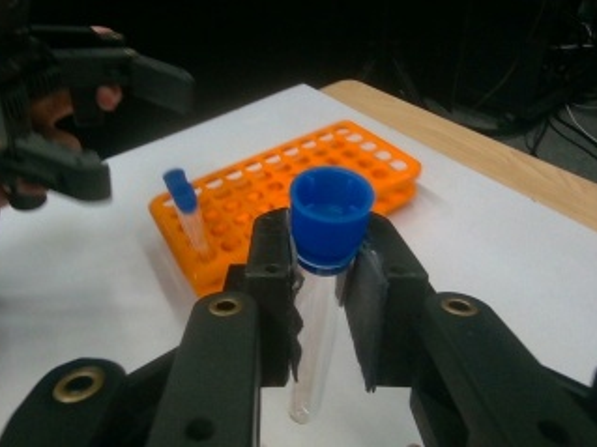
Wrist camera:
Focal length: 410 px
**Which is nearer to the camera, would you say: the blue cap at (332, 197) or the orange rack? Answer in a sentence.**
The blue cap is closest.

**The blue cap at (332, 197) — real length? Tell me briefly.**
close to 2.1 centimetres

**need width of the blue cap at (332, 197)
Tell me briefly.**
Looks like 1.4 centimetres.

